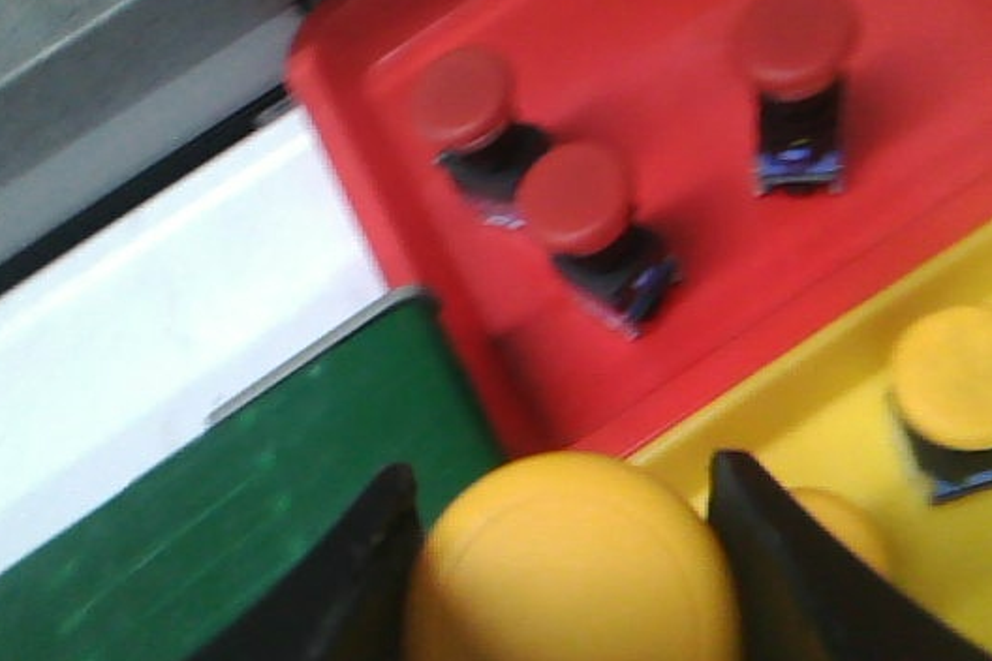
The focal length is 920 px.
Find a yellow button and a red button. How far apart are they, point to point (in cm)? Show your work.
Yellow button: pixel (972, 376), depth ≈ 23.2 cm
Red button: pixel (797, 32), depth ≈ 28.5 cm
Offset across the image ≈ 10.4 cm
Depth offset = 28.5 − 23.2 = 5.3 cm
Distance = √(offset across the image² + depth offset²) = √(10.4² + 5.3²) = 11.7 cm
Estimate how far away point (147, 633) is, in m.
0.276
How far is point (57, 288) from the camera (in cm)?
44.0
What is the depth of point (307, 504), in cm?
27.9
